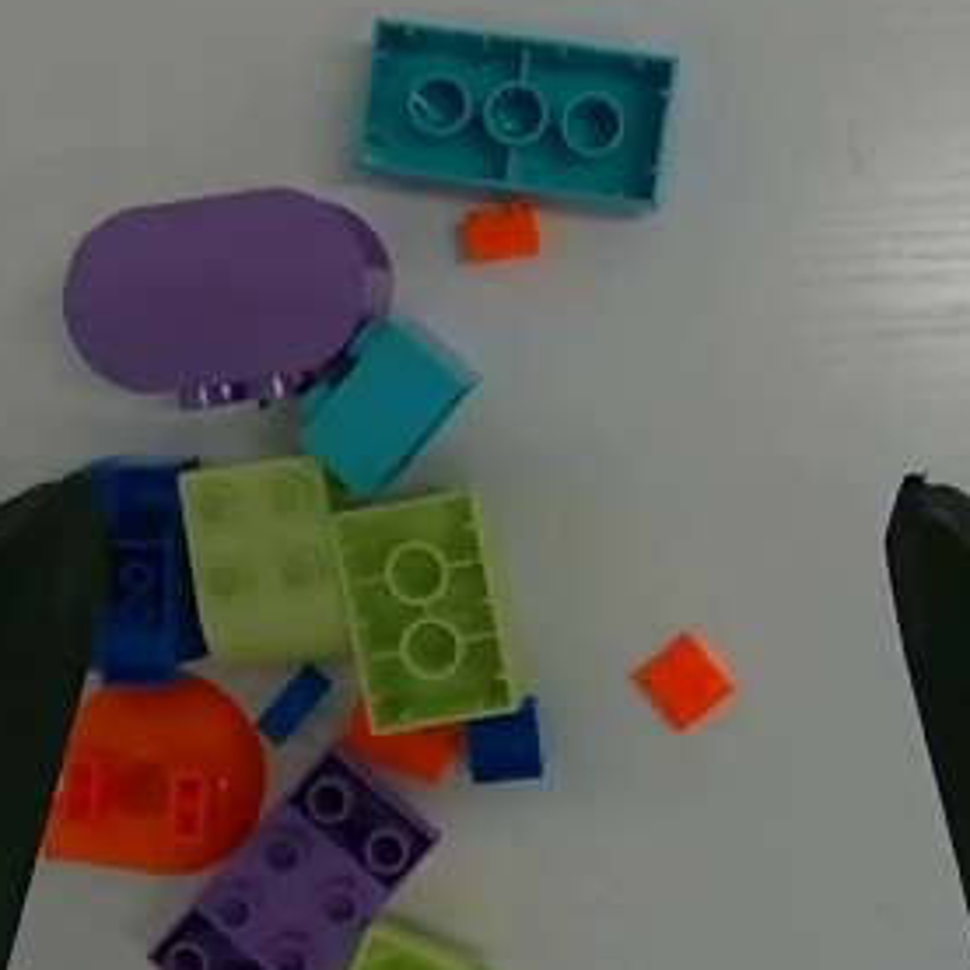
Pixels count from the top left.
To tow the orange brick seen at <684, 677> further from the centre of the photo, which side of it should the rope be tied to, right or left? right
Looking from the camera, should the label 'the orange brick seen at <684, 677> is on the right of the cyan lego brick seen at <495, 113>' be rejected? no
